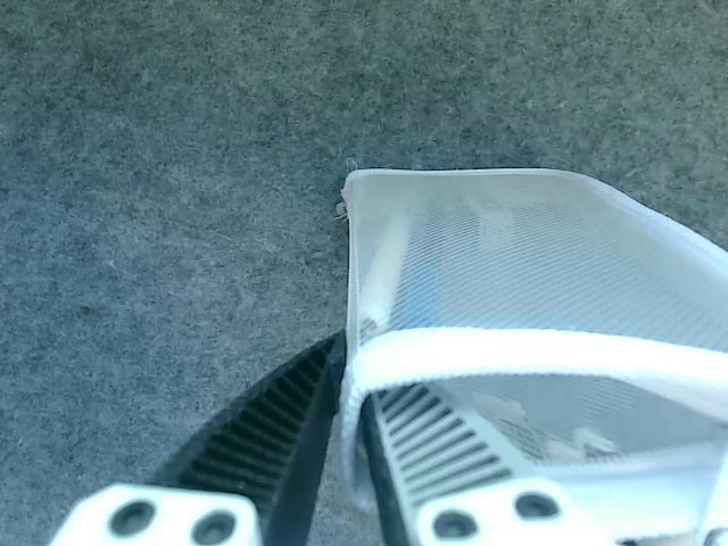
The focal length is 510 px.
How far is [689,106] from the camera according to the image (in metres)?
0.304

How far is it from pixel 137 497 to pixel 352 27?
0.286 m

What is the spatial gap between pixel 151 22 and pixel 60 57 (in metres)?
0.054

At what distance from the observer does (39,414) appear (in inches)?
10.66

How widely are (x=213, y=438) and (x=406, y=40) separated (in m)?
0.270

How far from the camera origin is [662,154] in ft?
0.985

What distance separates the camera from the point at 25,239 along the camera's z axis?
0.913ft

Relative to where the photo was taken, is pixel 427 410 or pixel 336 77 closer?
pixel 427 410

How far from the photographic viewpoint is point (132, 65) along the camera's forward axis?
11.43 inches

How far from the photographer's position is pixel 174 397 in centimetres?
27.6

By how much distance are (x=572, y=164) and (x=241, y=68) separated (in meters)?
0.197

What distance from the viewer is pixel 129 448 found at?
27.2 centimetres

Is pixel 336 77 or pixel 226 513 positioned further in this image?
pixel 336 77

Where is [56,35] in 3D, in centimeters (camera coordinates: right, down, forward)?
(-17.4, -13.5, 28.9)

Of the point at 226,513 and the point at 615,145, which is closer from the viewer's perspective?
the point at 226,513

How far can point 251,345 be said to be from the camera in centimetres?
28.1

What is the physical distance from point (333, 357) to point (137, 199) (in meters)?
0.207

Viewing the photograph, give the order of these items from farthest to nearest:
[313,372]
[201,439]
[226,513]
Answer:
1. [313,372]
2. [201,439]
3. [226,513]

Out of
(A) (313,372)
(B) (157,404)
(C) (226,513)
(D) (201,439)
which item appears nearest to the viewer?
(C) (226,513)

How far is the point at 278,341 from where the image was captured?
0.282 meters

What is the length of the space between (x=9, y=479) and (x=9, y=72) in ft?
0.724

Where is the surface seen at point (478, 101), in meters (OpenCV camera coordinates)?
(0.065, -0.100, 0.297)

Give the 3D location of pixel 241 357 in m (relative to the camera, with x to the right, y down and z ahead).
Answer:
(-0.068, 0.045, 0.280)
